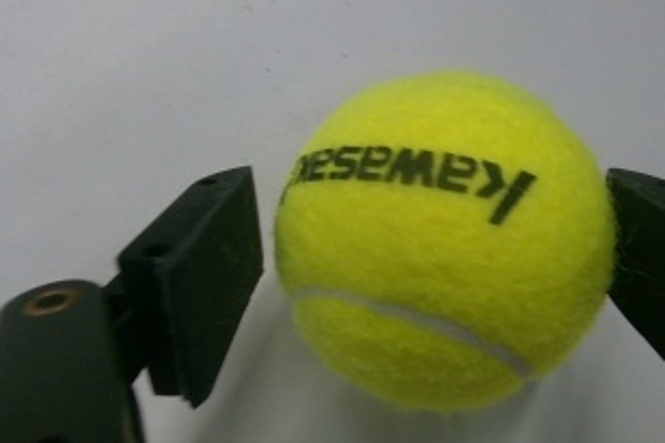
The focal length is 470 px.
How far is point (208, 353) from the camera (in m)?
0.078
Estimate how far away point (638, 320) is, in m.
0.092
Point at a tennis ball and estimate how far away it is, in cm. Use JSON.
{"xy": [443, 238], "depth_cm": 6.6}
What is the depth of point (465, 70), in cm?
16.8
